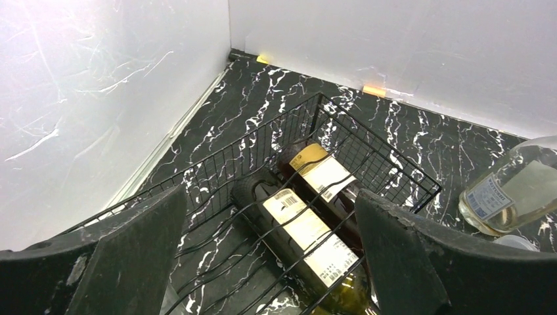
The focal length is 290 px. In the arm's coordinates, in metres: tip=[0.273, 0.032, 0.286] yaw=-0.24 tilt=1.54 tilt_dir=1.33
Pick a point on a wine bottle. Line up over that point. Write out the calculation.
Wine bottle: at (293, 239)
Spot straight below the gripper: (252, 303)
Gap right in the picture ~ 0.042 m
Gap up in the picture ~ 0.055 m
Picture right, in the arm's axes = (cos(yaw), sin(yaw)) = (cos(-0.24), sin(-0.24)) = (0.971, -0.238)
Picture up, in the arm's axes = (-sin(yaw), cos(yaw)) = (0.238, 0.971)
Move = gap right * picture right + gap up * picture up = 0.042 * (0.971, -0.238) + 0.055 * (0.238, 0.971) = (0.054, 0.043) m
Goal = tip + move = (0.273, 0.032) + (0.054, 0.043) = (0.327, 0.075) m
Distance to move = sqrt(0.054**2 + 0.043**2) = 0.069 m
Lined up before moving (within 0.02 m)? 0.069 >= 0.02, so no
